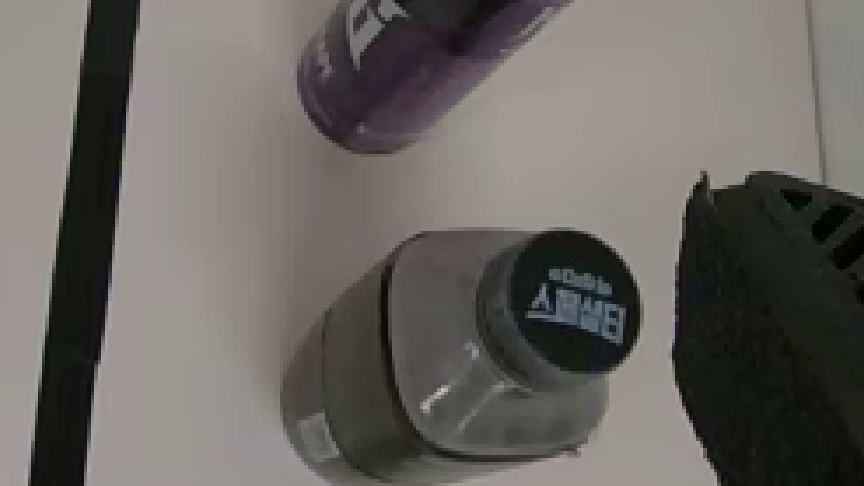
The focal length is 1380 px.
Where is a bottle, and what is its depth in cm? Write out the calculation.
Pixel: (459, 361)
Opposite edges: (461, 232), (461, 477)
Size in pixels = 477 - 232 = 245 px
Real size ≈ 6.9 cm
Depth = focal length · real size / size in pixels = 1380 · 6.9 / 245 = 38.9 cm
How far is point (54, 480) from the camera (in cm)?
45.5
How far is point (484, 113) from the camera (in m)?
0.553
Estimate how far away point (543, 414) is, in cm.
37.0
